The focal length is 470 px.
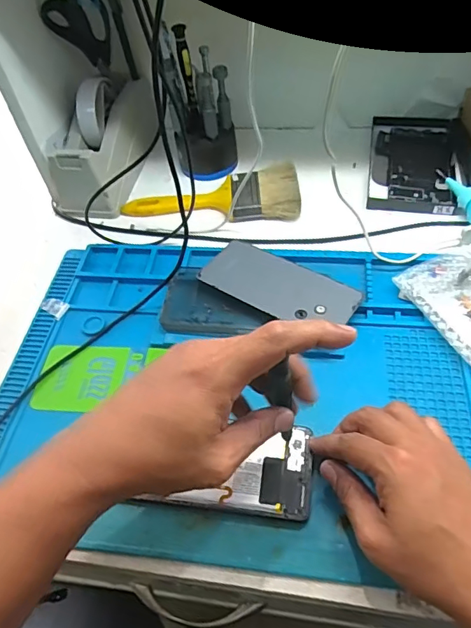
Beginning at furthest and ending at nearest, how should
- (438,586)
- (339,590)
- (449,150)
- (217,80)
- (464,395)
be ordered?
(449,150) → (217,80) → (464,395) → (339,590) → (438,586)

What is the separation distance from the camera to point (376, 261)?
1.668 ft

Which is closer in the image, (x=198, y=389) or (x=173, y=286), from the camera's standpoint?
(x=198, y=389)

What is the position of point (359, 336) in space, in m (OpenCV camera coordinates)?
(0.121, 0.022, 0.459)

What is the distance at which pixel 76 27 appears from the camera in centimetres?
55.3

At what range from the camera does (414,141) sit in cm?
64.6

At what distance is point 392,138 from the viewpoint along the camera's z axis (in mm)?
652

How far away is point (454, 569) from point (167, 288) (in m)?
0.34

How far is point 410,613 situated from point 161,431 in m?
0.22

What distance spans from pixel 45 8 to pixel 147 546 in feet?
1.87

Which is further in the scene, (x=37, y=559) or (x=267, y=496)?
(x=267, y=496)

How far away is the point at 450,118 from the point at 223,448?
1.969 ft

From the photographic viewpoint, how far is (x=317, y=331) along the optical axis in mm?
280

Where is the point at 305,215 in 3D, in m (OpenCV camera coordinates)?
(0.085, -0.120, 0.577)

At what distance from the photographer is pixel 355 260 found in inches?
20.13

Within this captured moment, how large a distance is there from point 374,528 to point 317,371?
16.5cm

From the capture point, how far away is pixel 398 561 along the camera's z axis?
11.11 inches

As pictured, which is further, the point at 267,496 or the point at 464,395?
the point at 464,395

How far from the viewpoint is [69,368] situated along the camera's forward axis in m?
0.47

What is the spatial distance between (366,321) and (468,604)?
0.26 meters

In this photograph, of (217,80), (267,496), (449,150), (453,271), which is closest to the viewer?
(267,496)

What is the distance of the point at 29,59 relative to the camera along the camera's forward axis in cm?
52.6

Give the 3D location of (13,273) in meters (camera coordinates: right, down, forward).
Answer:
(-0.870, -0.158, 1.851)
